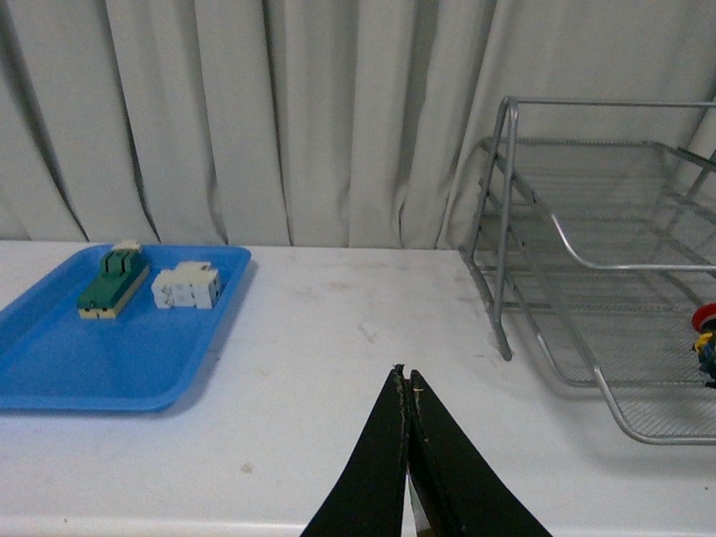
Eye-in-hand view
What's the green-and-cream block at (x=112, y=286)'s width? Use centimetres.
~5.5 cm
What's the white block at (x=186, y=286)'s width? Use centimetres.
~8.4 cm
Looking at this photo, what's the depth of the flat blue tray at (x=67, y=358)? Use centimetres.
~49.9 cm
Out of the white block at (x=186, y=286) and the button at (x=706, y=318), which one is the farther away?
the white block
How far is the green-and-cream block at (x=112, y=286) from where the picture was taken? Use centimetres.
~57.4 cm
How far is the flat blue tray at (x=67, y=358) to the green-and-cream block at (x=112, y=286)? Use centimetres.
~10.9 cm
